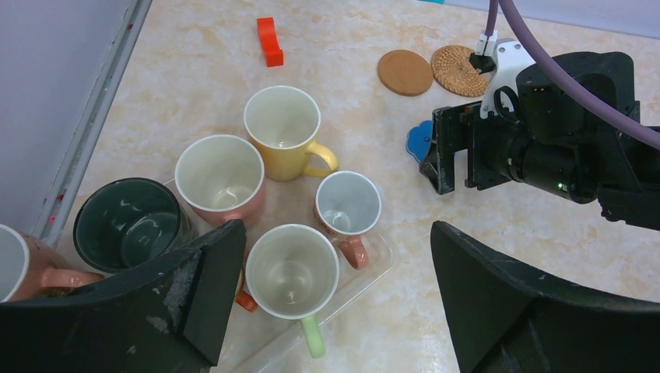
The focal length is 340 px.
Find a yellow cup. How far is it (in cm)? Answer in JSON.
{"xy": [283, 128], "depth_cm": 42.4}
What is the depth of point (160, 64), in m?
0.481
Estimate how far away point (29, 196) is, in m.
0.414
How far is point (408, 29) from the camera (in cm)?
58.1
